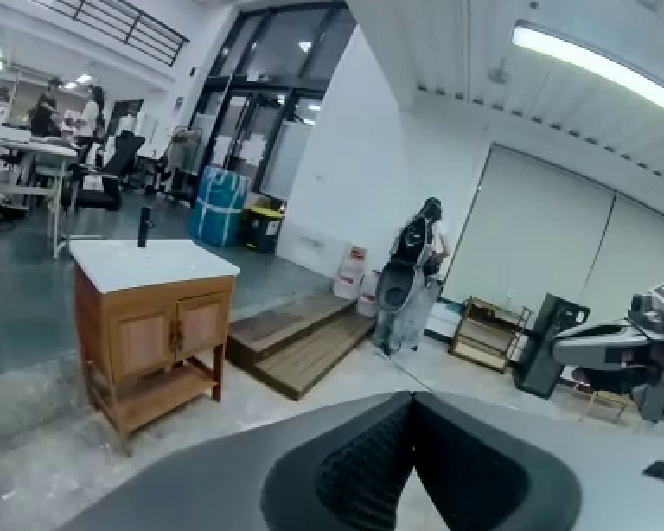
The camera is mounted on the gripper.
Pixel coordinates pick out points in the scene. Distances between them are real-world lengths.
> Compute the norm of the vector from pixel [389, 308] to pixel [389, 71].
~2.2 m
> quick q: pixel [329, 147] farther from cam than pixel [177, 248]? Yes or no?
yes
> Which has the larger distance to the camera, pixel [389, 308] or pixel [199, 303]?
pixel [389, 308]
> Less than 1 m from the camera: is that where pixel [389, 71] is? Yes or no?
no
